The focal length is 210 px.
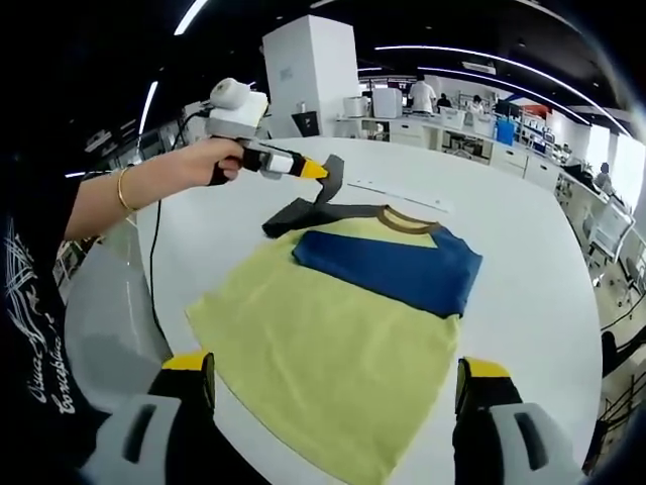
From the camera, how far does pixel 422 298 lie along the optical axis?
26.9 centimetres

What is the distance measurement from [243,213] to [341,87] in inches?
116.84

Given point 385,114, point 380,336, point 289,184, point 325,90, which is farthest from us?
point 325,90

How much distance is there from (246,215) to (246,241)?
12.1cm

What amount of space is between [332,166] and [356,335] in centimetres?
24.1

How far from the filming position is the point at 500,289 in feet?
0.854

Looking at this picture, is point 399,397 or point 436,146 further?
point 436,146

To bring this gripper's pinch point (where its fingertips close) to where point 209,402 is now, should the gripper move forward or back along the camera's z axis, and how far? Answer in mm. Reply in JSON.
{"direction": "back", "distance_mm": 61}

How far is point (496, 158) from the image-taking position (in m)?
1.462

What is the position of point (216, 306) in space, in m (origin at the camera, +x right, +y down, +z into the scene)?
(-0.182, 0.074, 0.293)

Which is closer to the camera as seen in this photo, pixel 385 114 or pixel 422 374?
pixel 422 374

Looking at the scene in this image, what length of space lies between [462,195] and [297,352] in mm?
561

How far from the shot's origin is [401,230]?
38.7 cm

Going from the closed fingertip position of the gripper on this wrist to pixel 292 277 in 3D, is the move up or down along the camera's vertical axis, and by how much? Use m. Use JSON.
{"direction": "up", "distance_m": 0.027}

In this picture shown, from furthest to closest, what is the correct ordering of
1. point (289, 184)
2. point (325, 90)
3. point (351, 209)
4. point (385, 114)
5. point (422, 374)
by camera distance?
point (325, 90) → point (385, 114) → point (289, 184) → point (351, 209) → point (422, 374)

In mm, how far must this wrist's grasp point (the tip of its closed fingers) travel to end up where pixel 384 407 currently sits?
115

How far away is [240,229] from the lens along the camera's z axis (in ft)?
1.494

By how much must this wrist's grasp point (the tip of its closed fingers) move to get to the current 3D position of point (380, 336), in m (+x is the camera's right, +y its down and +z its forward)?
(0.045, 0.038, 0.111)

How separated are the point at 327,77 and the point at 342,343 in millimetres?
3138

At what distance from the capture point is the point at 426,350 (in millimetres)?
216

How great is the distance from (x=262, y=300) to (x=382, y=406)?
215 mm

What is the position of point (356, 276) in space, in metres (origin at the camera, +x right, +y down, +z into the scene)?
(0.036, 0.025, 0.313)

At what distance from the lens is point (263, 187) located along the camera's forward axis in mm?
634

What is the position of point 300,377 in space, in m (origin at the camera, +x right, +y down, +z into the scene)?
(-0.036, 0.131, 0.209)

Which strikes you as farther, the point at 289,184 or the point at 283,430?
the point at 289,184

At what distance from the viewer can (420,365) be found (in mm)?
204

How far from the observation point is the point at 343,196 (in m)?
0.521
